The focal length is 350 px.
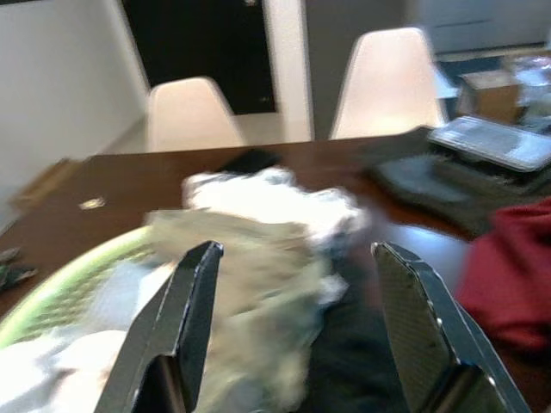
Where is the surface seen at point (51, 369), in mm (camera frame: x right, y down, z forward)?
(-152, 109, 236)

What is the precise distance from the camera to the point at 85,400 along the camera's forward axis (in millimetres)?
217

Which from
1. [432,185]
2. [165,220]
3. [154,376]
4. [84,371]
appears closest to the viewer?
[154,376]

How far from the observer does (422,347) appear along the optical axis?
78mm

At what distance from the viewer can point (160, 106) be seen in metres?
1.031

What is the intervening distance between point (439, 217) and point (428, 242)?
53 mm

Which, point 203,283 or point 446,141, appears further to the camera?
point 446,141

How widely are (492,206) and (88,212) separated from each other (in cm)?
63.9

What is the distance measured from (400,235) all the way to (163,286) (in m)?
0.404

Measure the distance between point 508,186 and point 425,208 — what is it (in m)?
0.105

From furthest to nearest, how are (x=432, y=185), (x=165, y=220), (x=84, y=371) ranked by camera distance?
(x=432, y=185) > (x=165, y=220) > (x=84, y=371)

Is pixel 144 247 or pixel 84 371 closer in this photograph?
pixel 84 371

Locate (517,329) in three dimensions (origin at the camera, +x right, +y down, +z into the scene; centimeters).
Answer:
(19.5, 9.9, 28.4)

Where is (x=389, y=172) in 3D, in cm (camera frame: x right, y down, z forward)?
(16.9, -5.2, 53.3)

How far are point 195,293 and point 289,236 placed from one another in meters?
0.195

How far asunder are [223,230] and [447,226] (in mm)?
301

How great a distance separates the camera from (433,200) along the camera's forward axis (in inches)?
18.25

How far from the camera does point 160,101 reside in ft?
3.380

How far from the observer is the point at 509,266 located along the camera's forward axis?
330 millimetres

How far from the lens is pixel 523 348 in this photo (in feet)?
0.898

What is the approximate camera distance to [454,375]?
0.067 meters

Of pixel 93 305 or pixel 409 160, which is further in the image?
pixel 409 160

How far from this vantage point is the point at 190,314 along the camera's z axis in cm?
7.7
